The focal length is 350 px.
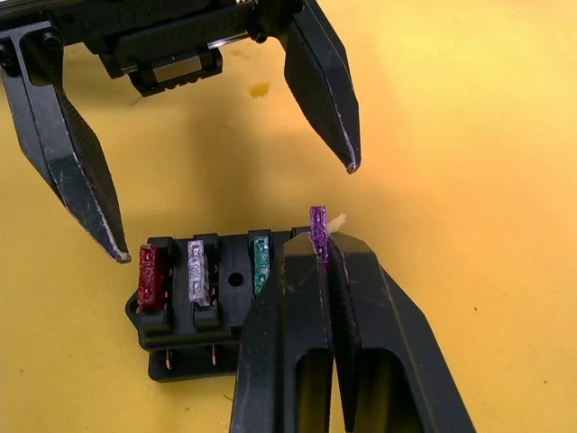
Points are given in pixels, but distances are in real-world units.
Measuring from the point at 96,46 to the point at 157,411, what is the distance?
125 mm

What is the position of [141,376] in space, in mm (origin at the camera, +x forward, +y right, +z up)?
(124, -52, -57)

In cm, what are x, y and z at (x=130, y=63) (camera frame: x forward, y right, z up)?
(12.6, -5.7, 5.5)

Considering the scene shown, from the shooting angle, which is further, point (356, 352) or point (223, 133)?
point (223, 133)

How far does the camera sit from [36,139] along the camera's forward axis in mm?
98

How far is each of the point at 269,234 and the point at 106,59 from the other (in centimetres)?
8.4

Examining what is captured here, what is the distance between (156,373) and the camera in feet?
0.39

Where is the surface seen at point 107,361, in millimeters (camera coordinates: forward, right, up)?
(126, -65, -53)

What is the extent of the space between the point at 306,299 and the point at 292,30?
0.10 m

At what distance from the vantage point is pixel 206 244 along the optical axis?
123 mm

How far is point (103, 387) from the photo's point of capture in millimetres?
121

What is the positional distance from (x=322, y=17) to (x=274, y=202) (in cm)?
7.7

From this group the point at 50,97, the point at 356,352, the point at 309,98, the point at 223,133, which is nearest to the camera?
the point at 356,352

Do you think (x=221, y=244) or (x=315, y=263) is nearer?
(x=315, y=263)

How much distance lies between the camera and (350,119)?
122 mm

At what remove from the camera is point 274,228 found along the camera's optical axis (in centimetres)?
15.5

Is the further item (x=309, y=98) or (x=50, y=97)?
(x=309, y=98)

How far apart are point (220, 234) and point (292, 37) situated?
8.3 centimetres

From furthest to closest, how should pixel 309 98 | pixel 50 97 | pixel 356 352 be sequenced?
pixel 309 98 → pixel 50 97 → pixel 356 352

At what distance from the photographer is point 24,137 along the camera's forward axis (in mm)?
98

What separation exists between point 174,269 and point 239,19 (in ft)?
0.31

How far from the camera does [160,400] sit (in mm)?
121

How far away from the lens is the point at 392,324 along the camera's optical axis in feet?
0.21
